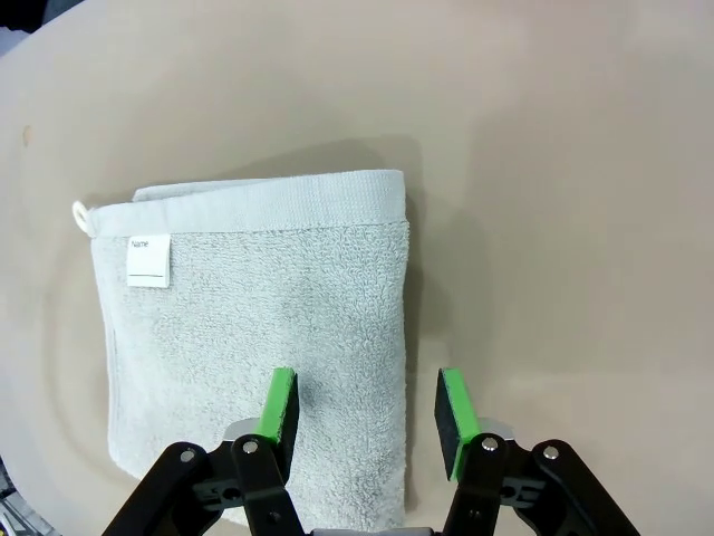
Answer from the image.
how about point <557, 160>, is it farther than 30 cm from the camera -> no
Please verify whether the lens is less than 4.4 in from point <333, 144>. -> no
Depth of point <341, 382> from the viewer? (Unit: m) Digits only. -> 0.150
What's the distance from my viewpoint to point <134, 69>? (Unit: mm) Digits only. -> 192
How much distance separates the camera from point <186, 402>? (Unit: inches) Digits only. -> 7.1
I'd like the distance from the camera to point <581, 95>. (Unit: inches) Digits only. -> 5.2
